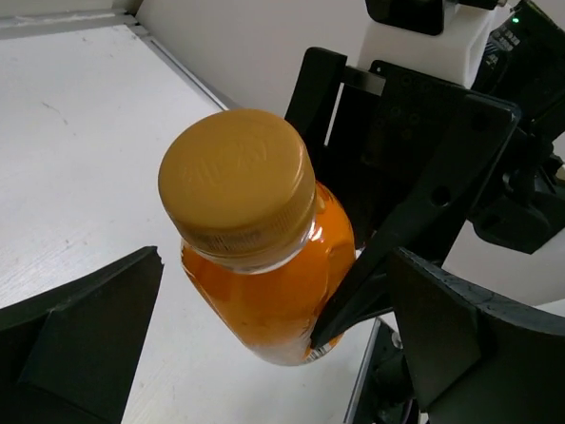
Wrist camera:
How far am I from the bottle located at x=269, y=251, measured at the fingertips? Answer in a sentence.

The gap from the gripper tips to the bottle located at x=269, y=251 is around 4.6 centimetres.

